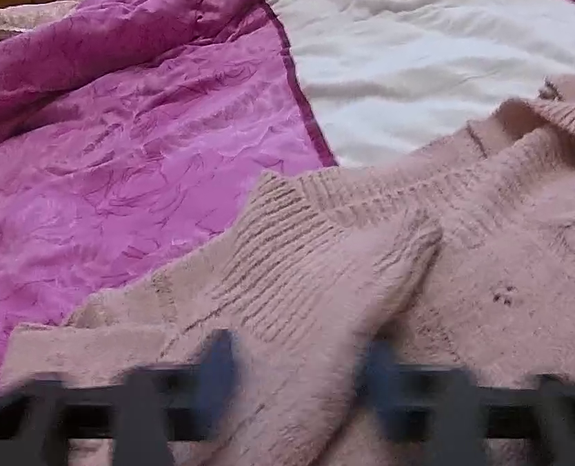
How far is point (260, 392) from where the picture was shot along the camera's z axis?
0.469 feet

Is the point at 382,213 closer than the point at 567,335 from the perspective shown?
No

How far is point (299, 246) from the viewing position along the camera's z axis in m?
0.20

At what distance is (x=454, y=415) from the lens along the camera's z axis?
8.0cm

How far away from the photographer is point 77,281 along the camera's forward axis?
274mm

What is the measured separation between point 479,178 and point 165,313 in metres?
0.15

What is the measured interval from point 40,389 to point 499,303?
13.3 cm

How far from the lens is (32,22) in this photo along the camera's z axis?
74.0 cm

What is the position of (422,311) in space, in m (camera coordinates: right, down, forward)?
(0.043, 0.025, 0.160)

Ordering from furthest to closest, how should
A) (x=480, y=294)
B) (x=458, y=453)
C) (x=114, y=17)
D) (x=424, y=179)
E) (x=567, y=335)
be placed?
(x=114, y=17)
(x=424, y=179)
(x=480, y=294)
(x=567, y=335)
(x=458, y=453)

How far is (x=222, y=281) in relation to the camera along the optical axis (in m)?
0.18

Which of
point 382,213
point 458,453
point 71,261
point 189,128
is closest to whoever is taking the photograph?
point 458,453

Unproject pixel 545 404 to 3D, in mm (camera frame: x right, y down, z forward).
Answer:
(45, 31, 80)

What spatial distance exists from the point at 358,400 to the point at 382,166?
0.15 meters

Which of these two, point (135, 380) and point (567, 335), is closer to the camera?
point (135, 380)

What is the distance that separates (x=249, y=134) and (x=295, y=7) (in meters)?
0.26

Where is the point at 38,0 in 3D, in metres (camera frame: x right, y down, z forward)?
(-1.115, -1.026, 1.932)

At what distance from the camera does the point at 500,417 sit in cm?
8.5

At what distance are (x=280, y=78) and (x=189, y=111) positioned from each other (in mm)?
84

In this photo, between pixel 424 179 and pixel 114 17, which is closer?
pixel 424 179

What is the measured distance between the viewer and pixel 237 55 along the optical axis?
50.1 centimetres

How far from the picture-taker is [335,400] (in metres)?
0.14

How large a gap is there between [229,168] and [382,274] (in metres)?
0.19
